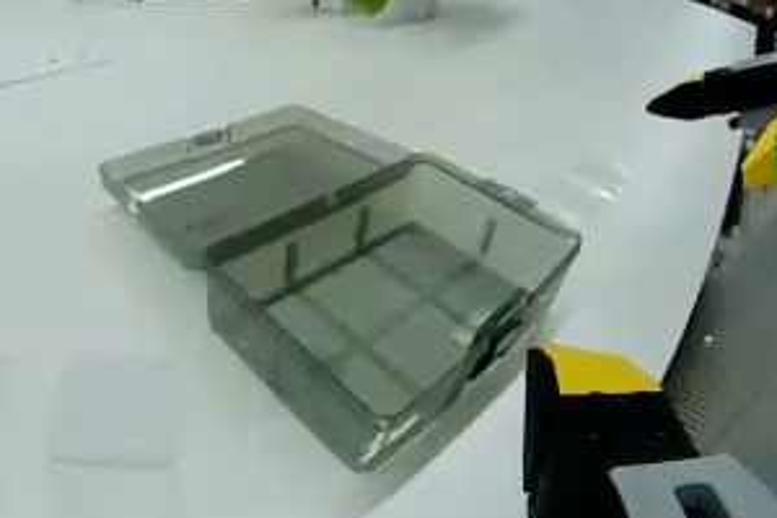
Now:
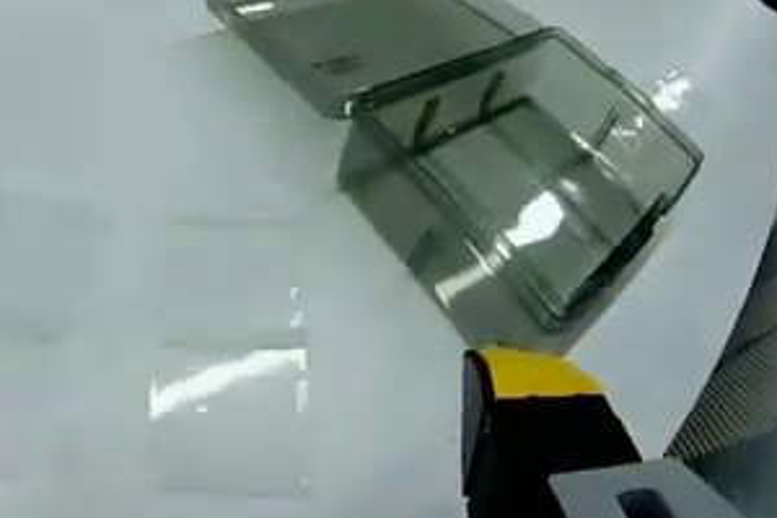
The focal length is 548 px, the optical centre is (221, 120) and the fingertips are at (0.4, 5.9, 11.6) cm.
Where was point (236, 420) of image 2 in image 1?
out of view
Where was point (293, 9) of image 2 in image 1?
[180, 178]
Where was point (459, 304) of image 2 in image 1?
[313, 418]
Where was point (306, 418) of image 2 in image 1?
out of view
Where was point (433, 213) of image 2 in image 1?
[279, 349]
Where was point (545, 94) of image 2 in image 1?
[427, 216]
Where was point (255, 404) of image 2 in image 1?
[130, 510]
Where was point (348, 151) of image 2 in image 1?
[211, 301]
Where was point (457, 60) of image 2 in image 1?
[307, 205]
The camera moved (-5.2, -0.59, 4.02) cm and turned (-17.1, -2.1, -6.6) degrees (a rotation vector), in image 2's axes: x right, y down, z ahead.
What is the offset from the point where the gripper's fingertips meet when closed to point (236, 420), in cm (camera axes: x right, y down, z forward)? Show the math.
Match in image 1: out of view, so can't triangulate
Estimated depth ≈ 15.6 cm
Right of the camera ≈ 0.5 cm
Down from the camera ≈ 9.6 cm
Offset = (right, down, depth) - fingertips = (0.5, 9.6, 15.6) - (0.4, 5.9, 11.6) = (0.1, 3.7, 4.0) cm
Is that point where the fingertips would close? no
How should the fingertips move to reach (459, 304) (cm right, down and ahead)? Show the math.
Match in image 1: (313, 418)
Lens distortion: too large to triangulate
Estimated depth ≈ 17.7 cm
Right of the camera ≈ 8.6 cm
Down from the camera ≈ 6.7 cm
Offset = (right, down, depth) - fingertips = (8.6, 6.7, 17.7) - (0.4, 5.9, 11.6) = (8.2, 0.8, 6.1) cm
Is that point where the fingertips would close? no
